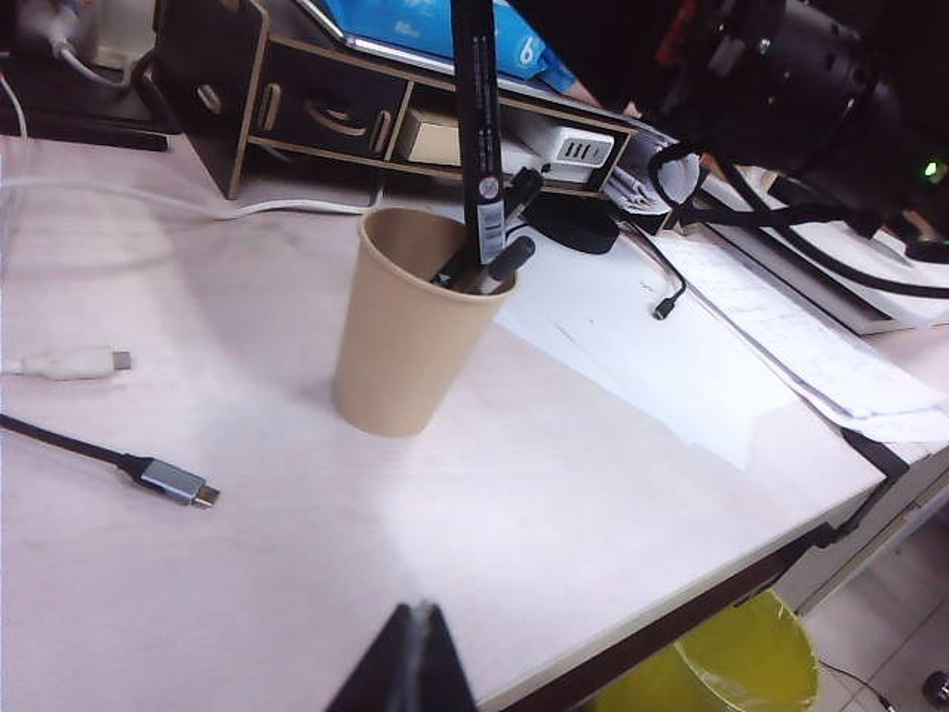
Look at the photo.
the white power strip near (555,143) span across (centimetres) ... 3.1
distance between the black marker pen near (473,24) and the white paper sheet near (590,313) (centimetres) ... 30.8
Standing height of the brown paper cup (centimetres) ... 9.1
